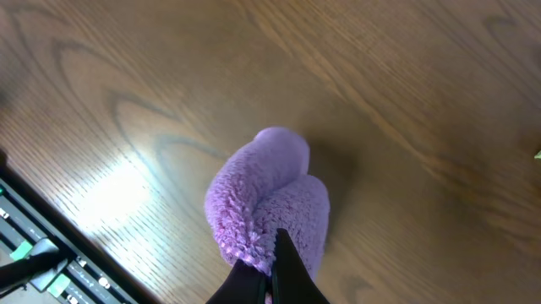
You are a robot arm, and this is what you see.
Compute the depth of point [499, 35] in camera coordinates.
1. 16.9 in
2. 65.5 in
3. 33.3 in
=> 1
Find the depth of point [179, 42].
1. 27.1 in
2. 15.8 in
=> 2
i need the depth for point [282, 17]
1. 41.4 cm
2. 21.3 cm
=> 1
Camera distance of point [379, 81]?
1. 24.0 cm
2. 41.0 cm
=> 2
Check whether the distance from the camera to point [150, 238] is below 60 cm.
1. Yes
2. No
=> 1
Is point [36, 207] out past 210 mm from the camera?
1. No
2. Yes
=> 2
